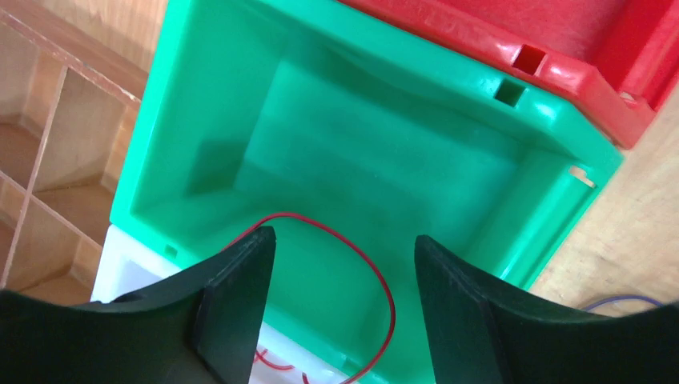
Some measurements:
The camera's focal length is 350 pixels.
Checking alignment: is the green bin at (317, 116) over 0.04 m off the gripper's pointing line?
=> no
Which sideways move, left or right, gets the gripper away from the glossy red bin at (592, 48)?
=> left
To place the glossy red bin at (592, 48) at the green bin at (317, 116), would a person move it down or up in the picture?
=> down
